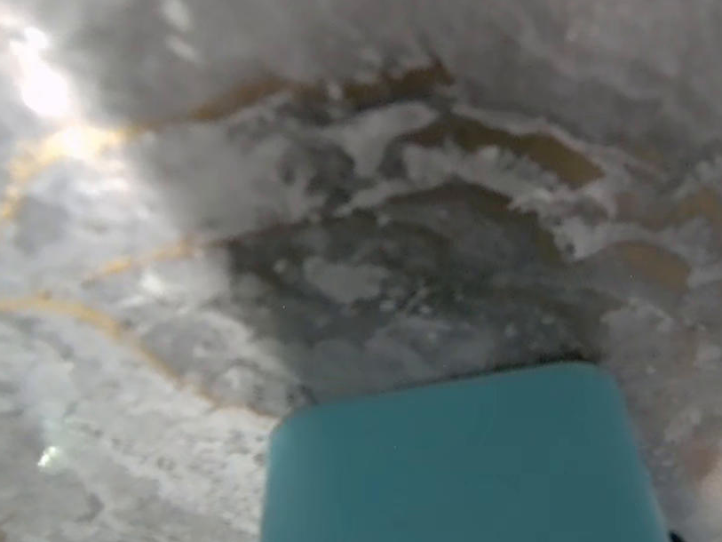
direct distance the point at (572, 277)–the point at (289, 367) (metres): 0.033
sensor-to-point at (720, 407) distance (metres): 0.087
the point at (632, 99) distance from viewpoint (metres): 0.047
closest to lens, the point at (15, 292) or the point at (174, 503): point at (15, 292)
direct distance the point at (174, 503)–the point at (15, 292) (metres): 0.044
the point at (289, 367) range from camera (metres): 0.072
